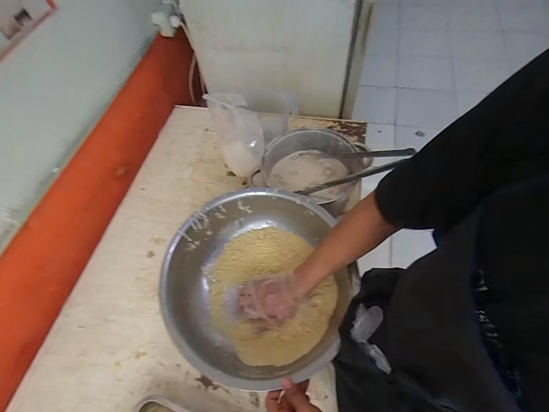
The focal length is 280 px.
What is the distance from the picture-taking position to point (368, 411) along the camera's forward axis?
43.4cm

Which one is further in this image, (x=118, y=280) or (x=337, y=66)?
(x=337, y=66)

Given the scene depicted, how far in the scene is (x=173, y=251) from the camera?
588 mm

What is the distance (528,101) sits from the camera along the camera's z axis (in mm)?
255

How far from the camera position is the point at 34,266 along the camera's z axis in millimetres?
700

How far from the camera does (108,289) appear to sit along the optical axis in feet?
2.22

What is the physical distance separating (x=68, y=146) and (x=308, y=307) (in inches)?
28.77

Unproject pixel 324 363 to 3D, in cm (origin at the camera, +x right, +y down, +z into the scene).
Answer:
(8.3, 26.5, 47.7)

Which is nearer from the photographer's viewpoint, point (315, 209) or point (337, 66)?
point (315, 209)

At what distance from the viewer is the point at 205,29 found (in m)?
0.87

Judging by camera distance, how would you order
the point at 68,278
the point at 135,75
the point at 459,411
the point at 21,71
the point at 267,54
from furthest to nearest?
1. the point at 135,75
2. the point at 267,54
3. the point at 68,278
4. the point at 21,71
5. the point at 459,411

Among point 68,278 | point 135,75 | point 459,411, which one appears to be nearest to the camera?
point 459,411

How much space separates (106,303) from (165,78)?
2.623ft

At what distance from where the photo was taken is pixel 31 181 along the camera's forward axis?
0.64 m

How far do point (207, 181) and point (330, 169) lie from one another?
0.36m

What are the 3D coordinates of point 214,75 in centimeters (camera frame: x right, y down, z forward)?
(-21.5, -46.6, 100.5)

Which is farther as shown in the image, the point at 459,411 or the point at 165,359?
the point at 165,359

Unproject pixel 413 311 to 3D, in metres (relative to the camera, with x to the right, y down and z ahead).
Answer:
(0.155, 0.119, 0.325)

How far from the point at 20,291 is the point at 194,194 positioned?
0.50 meters

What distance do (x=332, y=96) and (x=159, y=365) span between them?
95.9 centimetres

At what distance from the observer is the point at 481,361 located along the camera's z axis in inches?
8.77

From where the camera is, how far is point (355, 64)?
0.92 meters

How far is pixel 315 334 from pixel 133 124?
35.58 inches
